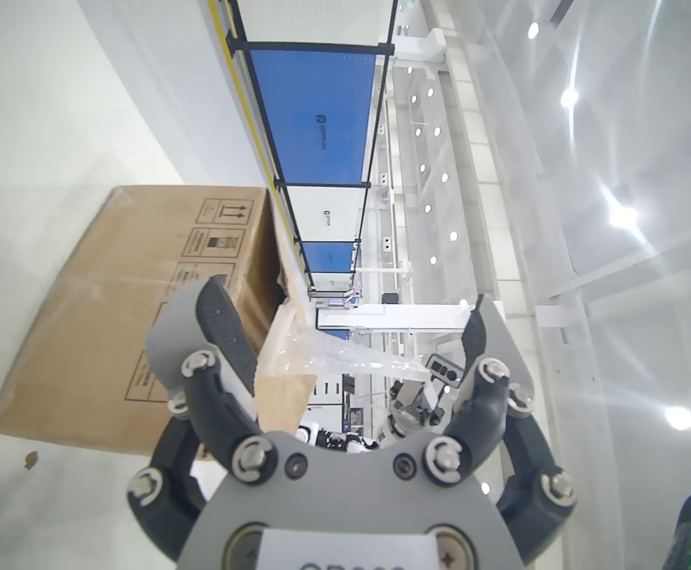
In this picture, how far from the camera is pixel x=390, y=11?
1561 millimeters
How far do you reckon pixel x=268, y=218 is from pixel x=177, y=406?
212 millimeters
please estimate depth for pixel x=99, y=66
220 millimeters
Next: depth of pixel x=325, y=270 minus depth of pixel x=268, y=218.
5409 millimeters
Please determine whether pixel x=177, y=406 is closer to the camera than pixel x=74, y=235. (yes/no)
yes
Length of the straight line joining pixel x=131, y=234 and pixel x=74, y=235?
50 millimeters
What's the range from the camera to pixel x=131, y=234?
225 millimeters
